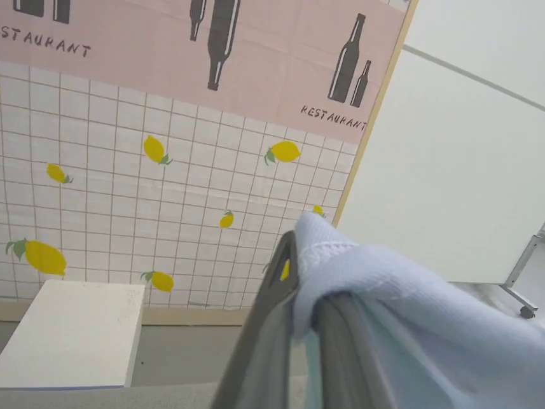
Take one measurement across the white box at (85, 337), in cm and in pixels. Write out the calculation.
Actual size ≈ 23.7 cm
Opposite edges: (13, 333), (138, 340)
Size in pixels = sqrt((138 - 13)^2 + (340 - 333)^2) = 125 px
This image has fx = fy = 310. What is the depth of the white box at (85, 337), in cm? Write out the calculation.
Depth = focal length * actual size / size in pixels = 310 * 23.7 / 125 = 58.8 cm
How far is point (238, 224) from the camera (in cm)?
80.1
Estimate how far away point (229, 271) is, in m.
0.861
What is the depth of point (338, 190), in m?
0.837
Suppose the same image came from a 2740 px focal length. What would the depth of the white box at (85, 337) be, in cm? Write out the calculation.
Depth = focal length * actual size / size in pixels = 2740 * 23.7 / 125 = 519.5 cm
